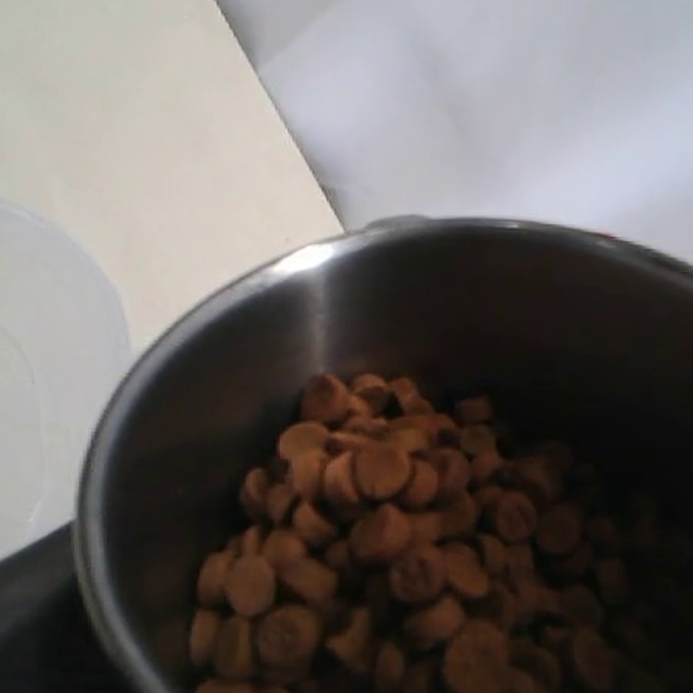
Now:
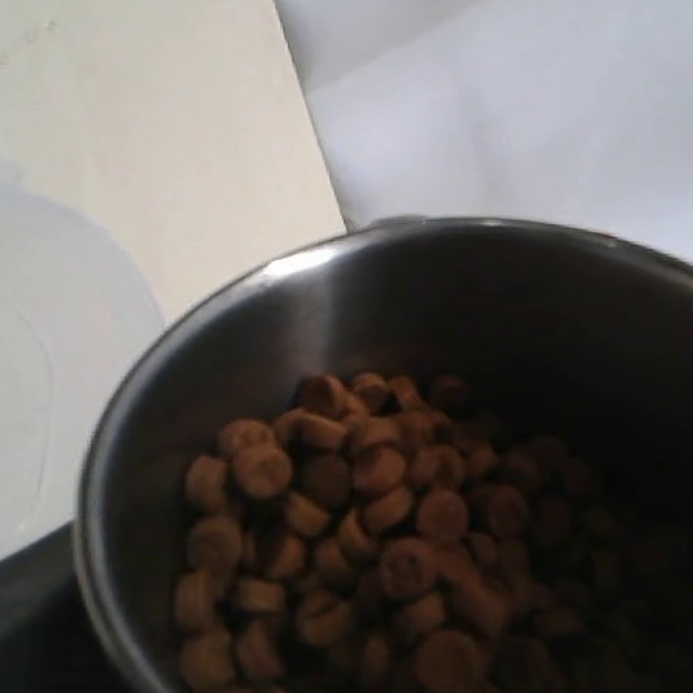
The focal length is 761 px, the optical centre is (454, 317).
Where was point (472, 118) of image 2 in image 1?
[425, 59]
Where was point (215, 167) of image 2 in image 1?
[181, 160]
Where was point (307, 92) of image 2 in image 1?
[258, 67]
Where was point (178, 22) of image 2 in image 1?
[115, 22]
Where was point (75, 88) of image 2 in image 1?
[24, 107]
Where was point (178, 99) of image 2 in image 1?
[130, 99]
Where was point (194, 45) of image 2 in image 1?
[135, 43]
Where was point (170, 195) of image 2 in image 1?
[142, 195]
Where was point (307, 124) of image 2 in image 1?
[266, 101]
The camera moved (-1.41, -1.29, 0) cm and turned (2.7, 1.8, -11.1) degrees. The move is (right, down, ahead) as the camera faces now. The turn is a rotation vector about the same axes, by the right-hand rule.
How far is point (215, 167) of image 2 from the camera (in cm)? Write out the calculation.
In image 1: (181, 160)
Lens distortion: small
Corrected for the turn = (181, 160) rotated by (-2.7, -1.8, 11.1) degrees = (189, 144)
Disparity in x = 189 - 215 = -26 px
Pixels from centre = 189 - 454 = -265 px
Depth = (focal length * move right - pixels from centre * move ahead) / disparity = (761 * (-1.41) - (-265) * 0) / (-26) = (-1073.01 - 0) / (-26) = -1073.01 / (-26) = 41.3 cm
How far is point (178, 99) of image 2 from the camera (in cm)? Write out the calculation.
In image 1: (130, 99)
Lens distortion: small
Corrected for the turn = (130, 99) rotated by (-2.7, -1.8, 11.1) degrees = (151, 74)
Disparity in x = 151 - 178 = -27 px
Pixels from centre = 151 - 454 = -303 px
Depth = (focal length * move right - pixels from centre * move ahead) / disparity = (761 * (-1.41) - (-303) * 0) / (-27) = (-1073.01 - 0) / (-27) = -1073.01 / (-27) = 39.7 cm
